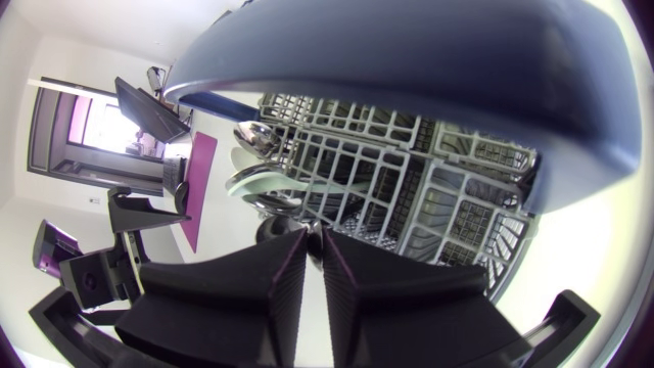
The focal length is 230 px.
Q1. Which is the closer of the two, the surface at x=233, y=326 or the surface at x=295, y=238?
A1. surface at x=233, y=326

Q2. Does the surface at x=222, y=158 fall at a range of less than 0.8 meters from the camera? Write 1 for yes and 0 for no.
A2. 1

Q3. Which one is closer up, the surface at x=118, y=157 or the surface at x=202, y=209?
A3. surface at x=202, y=209

Q4. depth from camera for the surface at x=123, y=194
I need it in m. Just the number.
A4. 0.165

